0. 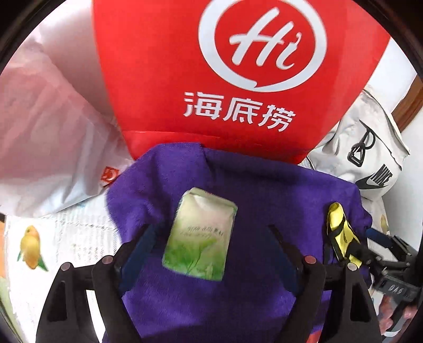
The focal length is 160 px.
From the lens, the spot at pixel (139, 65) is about seventy-five millimetres away.
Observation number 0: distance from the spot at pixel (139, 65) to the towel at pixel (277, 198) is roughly one hundred ninety-three millimetres
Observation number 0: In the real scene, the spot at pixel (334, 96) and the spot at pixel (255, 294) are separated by one hundred ninety-seven millimetres, point to point.
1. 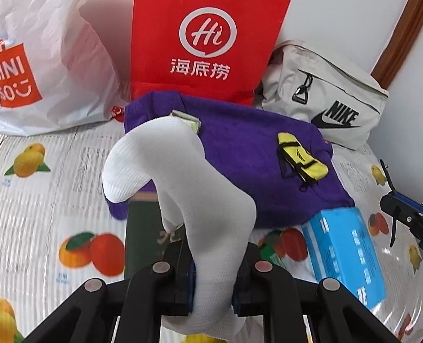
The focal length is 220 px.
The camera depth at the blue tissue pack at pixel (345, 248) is two hundred thirty-three millimetres.
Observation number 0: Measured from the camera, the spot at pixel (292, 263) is sixty-eight millimetres away.
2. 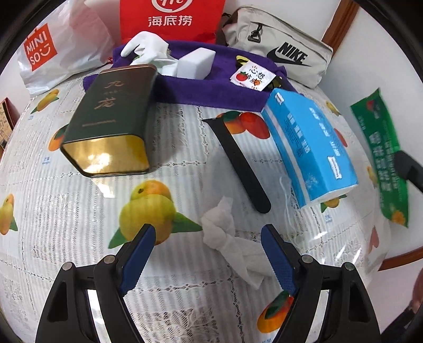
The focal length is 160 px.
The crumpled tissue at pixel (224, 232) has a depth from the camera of one hundred thirty-one millimetres.
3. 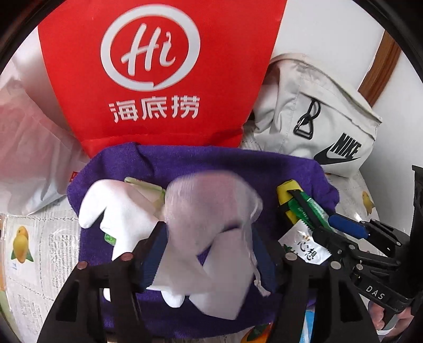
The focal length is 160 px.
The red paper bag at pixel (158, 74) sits one hundred fourteen millimetres from the camera.
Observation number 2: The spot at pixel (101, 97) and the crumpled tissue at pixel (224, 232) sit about one hundred sixty-six millimetres from each other.
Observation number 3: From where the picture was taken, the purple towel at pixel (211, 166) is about two hundred eighteen millimetres away.
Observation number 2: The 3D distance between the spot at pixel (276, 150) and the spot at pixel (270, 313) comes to two hundred one millimetres.
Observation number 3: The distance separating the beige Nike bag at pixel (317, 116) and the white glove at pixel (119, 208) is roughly two hundred seventy-two millimetres.
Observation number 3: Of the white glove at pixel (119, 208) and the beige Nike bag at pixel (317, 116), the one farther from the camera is the beige Nike bag.
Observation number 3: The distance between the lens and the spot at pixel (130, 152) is one hundred seventy-eight millimetres.
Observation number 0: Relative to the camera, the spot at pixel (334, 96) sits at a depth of eighty-six millimetres.
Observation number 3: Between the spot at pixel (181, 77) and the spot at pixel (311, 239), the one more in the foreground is the spot at pixel (181, 77).
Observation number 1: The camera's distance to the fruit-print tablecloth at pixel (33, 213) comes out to two hundred sixteen millimetres.
